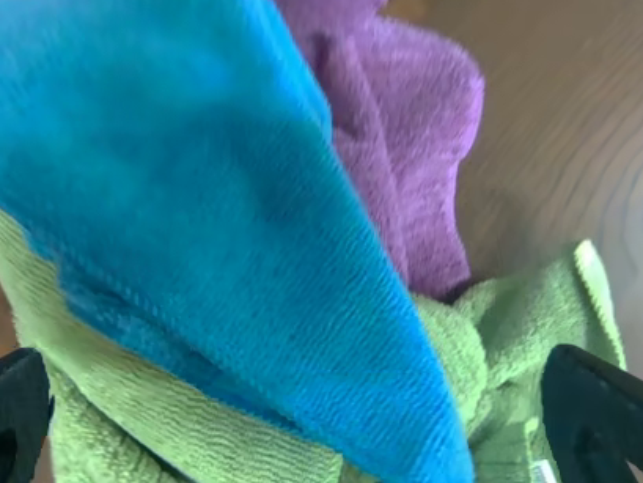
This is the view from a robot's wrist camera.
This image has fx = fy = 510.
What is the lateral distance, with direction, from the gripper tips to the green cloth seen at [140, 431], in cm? left: 5
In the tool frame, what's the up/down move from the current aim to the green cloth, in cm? down: 6
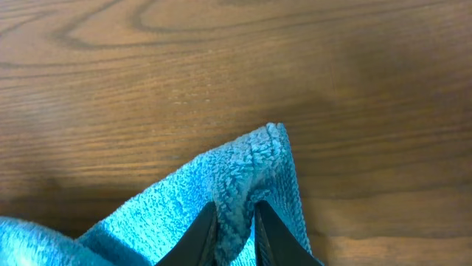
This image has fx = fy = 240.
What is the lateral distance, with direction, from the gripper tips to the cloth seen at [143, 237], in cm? left: 5
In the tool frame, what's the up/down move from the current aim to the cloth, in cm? down: 5
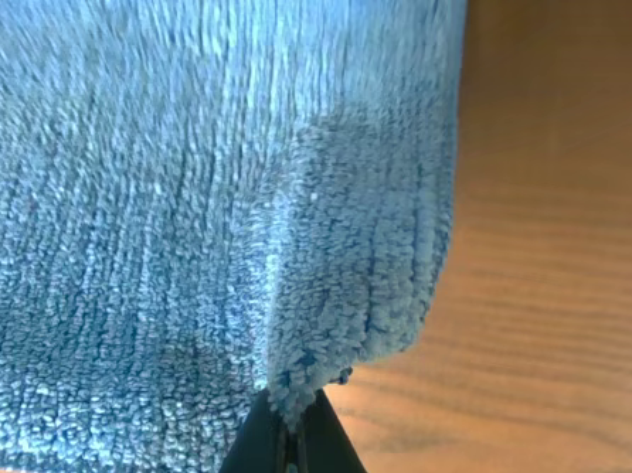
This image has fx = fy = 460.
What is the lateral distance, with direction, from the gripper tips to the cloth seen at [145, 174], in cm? left: 5
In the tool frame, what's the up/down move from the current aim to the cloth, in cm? up: 3
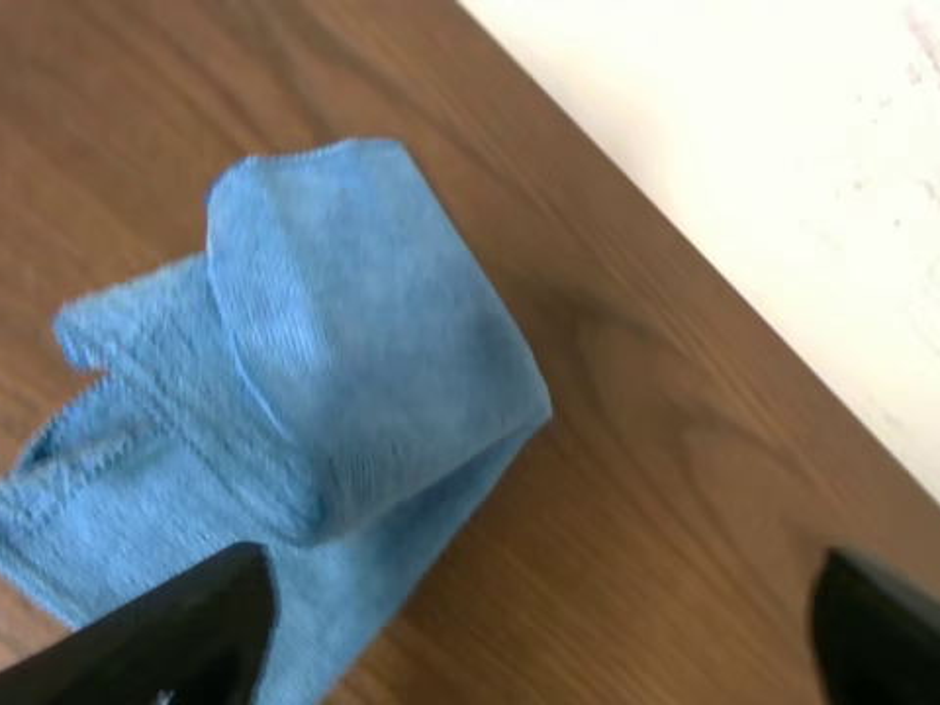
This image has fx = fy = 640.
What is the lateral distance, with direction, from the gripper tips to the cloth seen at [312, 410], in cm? left: 7
